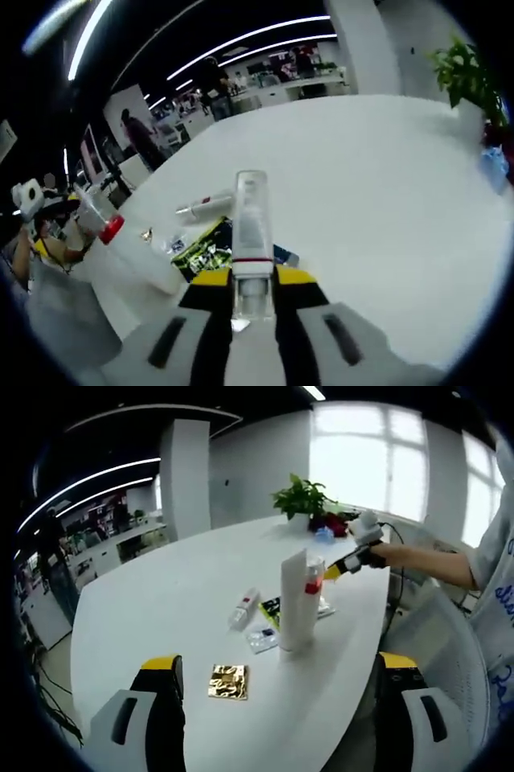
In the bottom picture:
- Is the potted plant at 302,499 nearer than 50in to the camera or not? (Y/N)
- Y
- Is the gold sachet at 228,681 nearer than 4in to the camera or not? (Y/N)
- N
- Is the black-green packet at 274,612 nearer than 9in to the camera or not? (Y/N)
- N
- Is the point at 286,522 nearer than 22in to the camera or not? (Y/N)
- N
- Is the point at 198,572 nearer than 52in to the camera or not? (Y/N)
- Y
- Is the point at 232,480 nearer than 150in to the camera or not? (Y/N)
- Y
